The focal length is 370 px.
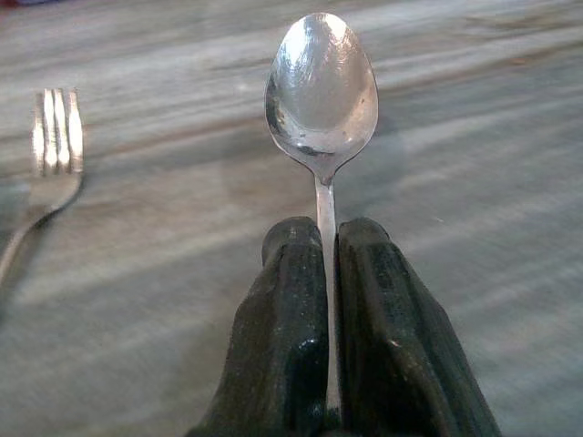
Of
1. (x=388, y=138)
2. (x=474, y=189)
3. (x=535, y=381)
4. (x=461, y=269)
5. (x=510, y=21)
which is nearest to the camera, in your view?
(x=535, y=381)

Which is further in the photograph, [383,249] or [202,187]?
[202,187]

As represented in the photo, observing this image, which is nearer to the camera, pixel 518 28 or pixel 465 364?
pixel 465 364

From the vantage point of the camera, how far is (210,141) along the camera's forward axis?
6.81 inches

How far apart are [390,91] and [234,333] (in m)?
0.163

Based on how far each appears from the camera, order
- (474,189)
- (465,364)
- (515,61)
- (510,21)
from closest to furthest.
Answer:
(465,364)
(474,189)
(515,61)
(510,21)

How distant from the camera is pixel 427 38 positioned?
231mm

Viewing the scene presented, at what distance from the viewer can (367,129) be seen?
0.121 metres

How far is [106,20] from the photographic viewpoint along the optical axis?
312 mm

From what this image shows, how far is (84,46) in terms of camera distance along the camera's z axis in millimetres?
274

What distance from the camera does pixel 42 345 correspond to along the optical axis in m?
0.108

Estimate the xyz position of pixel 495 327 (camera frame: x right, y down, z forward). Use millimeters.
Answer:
(56, 31, 101)

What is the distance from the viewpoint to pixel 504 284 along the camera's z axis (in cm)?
11.0

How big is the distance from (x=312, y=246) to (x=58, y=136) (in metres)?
0.163

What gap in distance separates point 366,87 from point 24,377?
0.134 meters

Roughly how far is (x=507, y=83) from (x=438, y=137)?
63mm

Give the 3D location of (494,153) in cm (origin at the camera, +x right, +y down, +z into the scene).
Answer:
(8.3, -2.5, 15.1)

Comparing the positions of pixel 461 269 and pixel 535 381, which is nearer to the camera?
pixel 535 381

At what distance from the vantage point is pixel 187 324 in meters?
0.109

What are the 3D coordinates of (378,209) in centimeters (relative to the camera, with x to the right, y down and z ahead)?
(3.2, -0.2, 13.4)

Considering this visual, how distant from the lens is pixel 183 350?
104mm

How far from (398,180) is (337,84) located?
45 millimetres

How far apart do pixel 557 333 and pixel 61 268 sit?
0.154m
